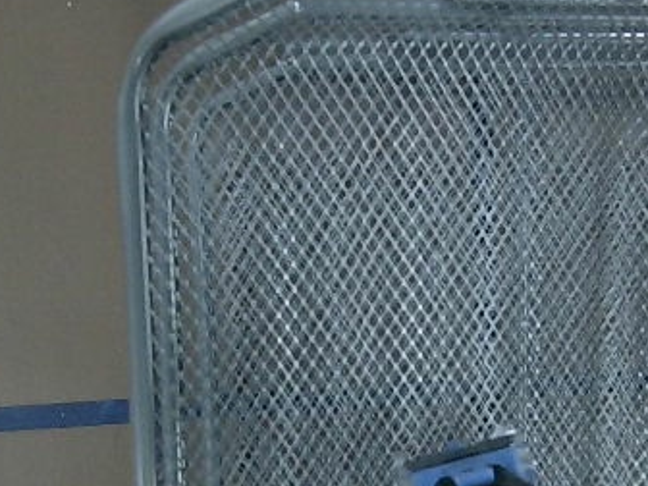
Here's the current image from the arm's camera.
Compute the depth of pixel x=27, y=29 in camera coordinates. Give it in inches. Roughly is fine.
Looks like 14 in.
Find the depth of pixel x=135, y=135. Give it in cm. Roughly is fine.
20 cm or so.
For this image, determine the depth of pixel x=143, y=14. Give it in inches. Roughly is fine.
About 14 in from the camera.
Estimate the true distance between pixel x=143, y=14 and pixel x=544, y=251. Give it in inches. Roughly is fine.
Around 7 in.
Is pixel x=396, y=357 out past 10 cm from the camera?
Yep
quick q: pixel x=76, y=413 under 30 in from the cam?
Yep
